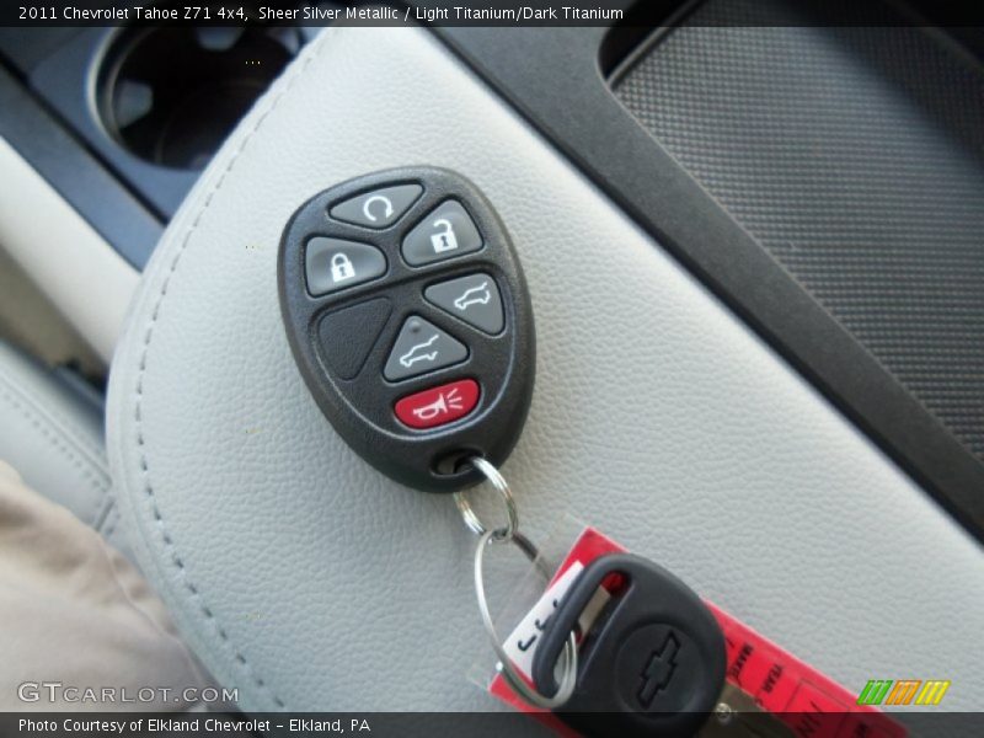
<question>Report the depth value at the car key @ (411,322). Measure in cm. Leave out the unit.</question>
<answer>26.2</answer>
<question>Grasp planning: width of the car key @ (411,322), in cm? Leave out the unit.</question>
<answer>4.9</answer>
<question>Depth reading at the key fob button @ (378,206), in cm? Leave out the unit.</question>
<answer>26.9</answer>
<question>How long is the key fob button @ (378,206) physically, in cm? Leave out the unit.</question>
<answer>1.9</answer>
